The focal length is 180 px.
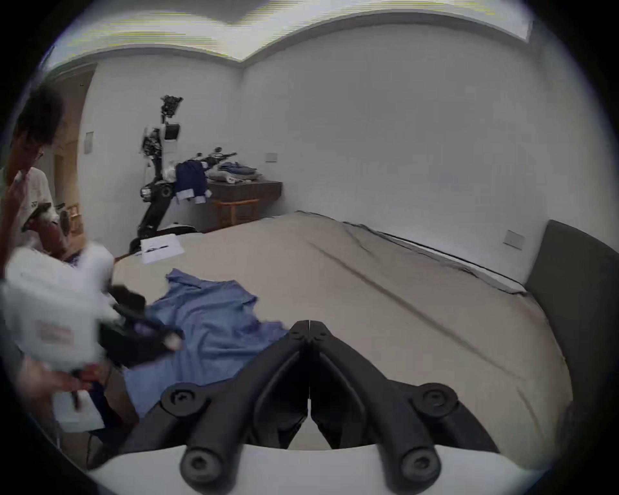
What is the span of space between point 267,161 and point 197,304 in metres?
1.75

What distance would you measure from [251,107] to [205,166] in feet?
3.81

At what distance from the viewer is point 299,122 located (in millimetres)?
1414

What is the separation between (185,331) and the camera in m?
0.31

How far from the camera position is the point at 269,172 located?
5.898ft

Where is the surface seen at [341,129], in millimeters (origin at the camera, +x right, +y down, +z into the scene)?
(251, -931, 1231)

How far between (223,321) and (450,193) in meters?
1.35

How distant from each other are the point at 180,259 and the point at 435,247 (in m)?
1.50

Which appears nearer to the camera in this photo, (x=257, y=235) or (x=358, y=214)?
(x=257, y=235)

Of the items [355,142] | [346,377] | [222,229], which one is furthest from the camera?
[355,142]

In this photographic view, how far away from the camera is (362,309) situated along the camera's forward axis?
52.2 centimetres

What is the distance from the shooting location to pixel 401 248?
3.394ft

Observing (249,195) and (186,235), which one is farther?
(249,195)

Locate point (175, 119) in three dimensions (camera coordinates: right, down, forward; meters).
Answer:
(-1.468, -1.404, 1.317)

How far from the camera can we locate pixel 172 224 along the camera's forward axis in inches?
59.30

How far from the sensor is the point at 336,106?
1.18 metres

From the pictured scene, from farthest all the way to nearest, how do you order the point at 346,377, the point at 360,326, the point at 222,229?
the point at 222,229 > the point at 360,326 > the point at 346,377

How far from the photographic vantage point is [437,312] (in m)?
0.50

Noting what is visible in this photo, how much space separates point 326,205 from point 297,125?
802mm

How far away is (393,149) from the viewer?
1.06 metres

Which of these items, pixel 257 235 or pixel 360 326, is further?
pixel 257 235

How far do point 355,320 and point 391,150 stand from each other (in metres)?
1.15

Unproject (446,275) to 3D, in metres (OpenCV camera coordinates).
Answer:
(0.688, 0.138, 0.755)
